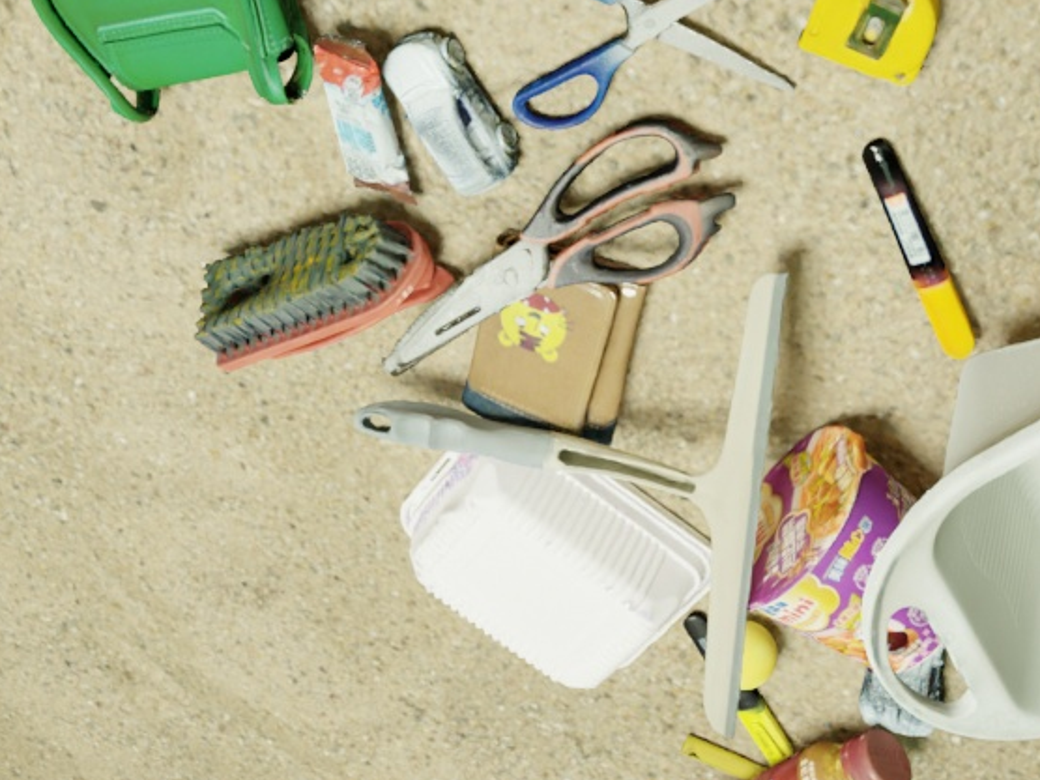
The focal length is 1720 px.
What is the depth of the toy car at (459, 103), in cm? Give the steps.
Edge pixels: (404, 36), (497, 185)
True span across the view ≈ 9.0 cm
Apparent span = √((497 - 404)² + (185 - 36)²) = 176 px
Distance = focal length × true span / apparent span = 1720 × 9.0 / 176 = 88.0 cm
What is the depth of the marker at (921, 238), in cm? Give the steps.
Edge pixels: (871, 141), (967, 357)
True span across the view ≈ 11.7 cm
Apparent span = √((967 - 871)² + (357 - 141)²) = 236 px
Distance = focal length × true span / apparent span = 1720 × 11.7 / 236 = 85.3 cm
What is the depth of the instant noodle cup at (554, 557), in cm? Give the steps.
Edge pixels: (433, 465), (669, 631)
True span across the view ≈ 17.1 cm
Apparent span = √((669 - 433)² + (631 - 465)²) = 289 px
Distance = focal length × true span / apparent span = 1720 × 17.1 / 289 = 101.8 cm
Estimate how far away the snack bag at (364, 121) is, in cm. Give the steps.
Edge pixels: (339, 38), (387, 193)
True span across the view ≈ 8.5 cm
Apparent span = √((387 - 339)² + (193 - 38)²) = 162 px
Distance = focal length × true span / apparent span = 1720 × 8.5 / 162 = 90.2 cm
